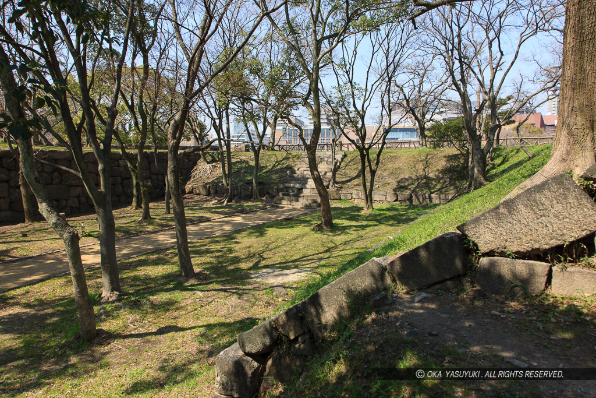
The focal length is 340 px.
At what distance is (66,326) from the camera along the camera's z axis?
461cm

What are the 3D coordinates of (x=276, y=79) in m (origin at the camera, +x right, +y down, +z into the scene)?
(-0.70, -3.82, 10.73)

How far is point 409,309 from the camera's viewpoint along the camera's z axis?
2801mm

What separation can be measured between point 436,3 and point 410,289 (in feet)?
13.8

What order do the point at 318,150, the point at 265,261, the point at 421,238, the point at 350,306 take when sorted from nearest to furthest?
the point at 350,306, the point at 421,238, the point at 265,261, the point at 318,150

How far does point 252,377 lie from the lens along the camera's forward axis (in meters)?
3.10

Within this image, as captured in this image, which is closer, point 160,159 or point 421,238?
point 421,238

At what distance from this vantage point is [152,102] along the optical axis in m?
12.2

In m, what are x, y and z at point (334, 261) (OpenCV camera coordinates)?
(0.76, 1.30, 6.92)

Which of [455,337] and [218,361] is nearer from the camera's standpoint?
[455,337]

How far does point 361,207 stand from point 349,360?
12.4m

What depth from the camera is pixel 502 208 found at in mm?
3023

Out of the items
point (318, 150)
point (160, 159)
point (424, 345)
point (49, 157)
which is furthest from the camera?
point (318, 150)

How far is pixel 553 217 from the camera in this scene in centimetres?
284

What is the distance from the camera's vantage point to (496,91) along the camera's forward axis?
12734 millimetres

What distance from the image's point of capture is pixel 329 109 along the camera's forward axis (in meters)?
14.6

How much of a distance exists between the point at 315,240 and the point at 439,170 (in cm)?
1019

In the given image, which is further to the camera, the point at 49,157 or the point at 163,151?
the point at 163,151

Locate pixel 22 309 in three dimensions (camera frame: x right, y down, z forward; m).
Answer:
(-4.17, 1.67, 5.08)

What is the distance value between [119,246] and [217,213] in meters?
5.28

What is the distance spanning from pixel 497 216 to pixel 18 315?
6.35 metres

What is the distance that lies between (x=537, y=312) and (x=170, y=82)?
1407 centimetres

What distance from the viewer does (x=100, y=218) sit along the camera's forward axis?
17.5 ft
